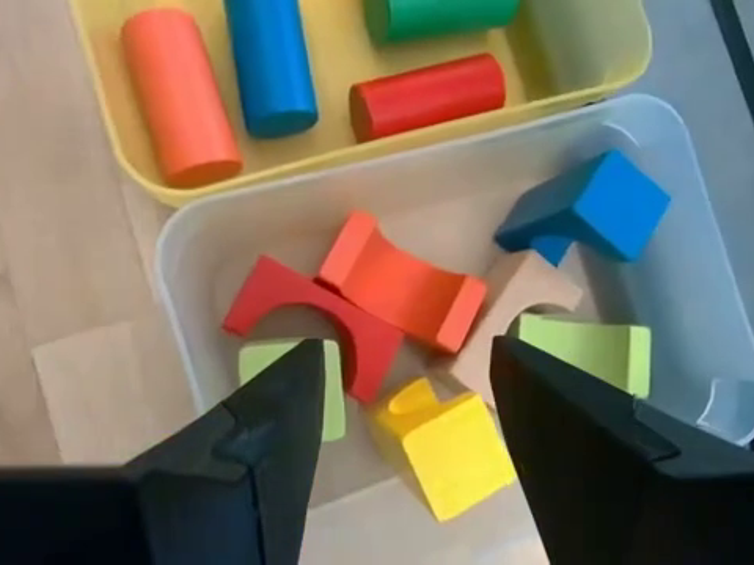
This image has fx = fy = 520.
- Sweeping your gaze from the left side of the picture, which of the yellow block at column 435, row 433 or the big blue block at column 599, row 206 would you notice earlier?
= the yellow block
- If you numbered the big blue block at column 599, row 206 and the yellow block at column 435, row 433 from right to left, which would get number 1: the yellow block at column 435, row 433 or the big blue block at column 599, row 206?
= the big blue block
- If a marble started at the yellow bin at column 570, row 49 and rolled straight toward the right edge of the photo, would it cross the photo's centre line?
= no
